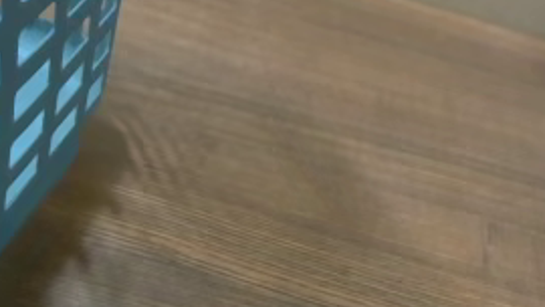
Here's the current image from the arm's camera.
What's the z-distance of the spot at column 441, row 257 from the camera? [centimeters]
About 34.9 cm.
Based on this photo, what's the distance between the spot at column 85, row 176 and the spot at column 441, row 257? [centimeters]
About 19.3 cm.
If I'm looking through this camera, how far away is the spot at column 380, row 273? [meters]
About 0.331 m.
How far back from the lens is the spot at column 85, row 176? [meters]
About 0.343 m.
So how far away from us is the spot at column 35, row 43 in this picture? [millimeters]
About 231 mm.
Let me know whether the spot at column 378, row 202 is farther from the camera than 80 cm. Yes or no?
No.
